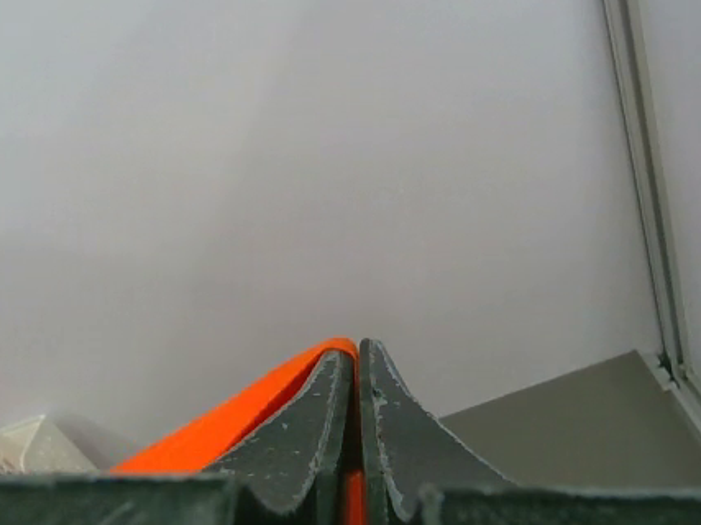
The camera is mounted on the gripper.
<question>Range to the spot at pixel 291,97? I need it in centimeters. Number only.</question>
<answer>70.9</answer>
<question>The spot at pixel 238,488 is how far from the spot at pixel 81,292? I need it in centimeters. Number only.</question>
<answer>85.5</answer>
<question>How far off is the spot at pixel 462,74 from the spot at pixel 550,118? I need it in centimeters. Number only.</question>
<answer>12.2</answer>
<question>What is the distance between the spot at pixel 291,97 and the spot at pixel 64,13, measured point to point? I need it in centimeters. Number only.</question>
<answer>23.9</answer>
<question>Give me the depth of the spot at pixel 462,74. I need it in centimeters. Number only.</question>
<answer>70.8</answer>
